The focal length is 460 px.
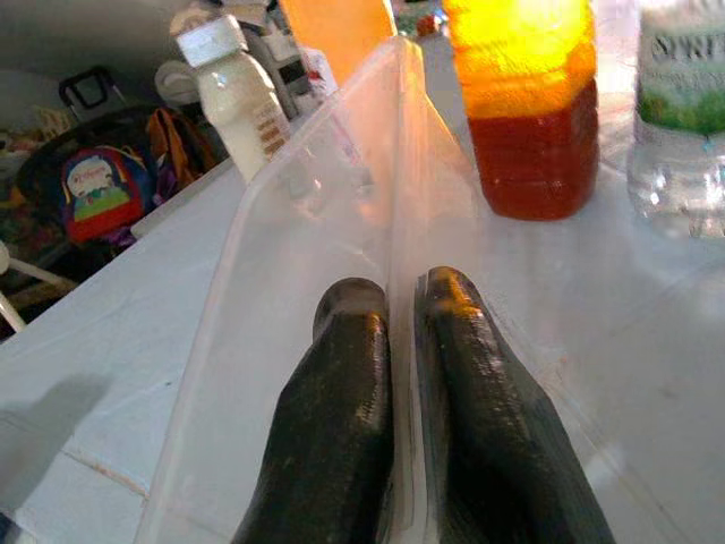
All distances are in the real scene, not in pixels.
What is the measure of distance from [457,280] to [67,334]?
0.341 m

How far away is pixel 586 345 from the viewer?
168mm

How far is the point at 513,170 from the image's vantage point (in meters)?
0.225

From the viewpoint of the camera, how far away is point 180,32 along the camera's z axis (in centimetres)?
28.7

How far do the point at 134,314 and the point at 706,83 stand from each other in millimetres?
333

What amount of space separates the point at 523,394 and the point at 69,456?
244 mm

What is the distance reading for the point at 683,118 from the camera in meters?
0.171

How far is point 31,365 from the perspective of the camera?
12.37 inches

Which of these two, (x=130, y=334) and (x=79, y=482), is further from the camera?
(x=130, y=334)

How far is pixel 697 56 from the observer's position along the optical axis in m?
0.157

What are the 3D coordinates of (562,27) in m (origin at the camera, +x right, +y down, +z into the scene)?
(0.079, -0.095, 0.181)

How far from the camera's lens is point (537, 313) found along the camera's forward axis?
0.189 meters

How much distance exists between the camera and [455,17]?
199 millimetres

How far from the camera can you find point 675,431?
5.28 inches

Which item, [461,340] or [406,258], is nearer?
[461,340]

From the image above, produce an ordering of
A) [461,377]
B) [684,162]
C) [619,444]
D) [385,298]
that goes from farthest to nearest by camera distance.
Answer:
[684,162] → [619,444] → [385,298] → [461,377]

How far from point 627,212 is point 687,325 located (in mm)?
76

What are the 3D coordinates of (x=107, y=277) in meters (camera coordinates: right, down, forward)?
(-0.219, 0.009, 0.392)

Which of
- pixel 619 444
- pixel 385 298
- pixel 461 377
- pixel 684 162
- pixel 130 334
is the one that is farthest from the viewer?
pixel 130 334

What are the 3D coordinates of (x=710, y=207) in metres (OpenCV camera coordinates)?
(0.138, -0.023, 0.182)

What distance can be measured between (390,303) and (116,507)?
172 mm

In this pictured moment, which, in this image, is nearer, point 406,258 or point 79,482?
point 406,258

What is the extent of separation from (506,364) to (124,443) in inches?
8.38
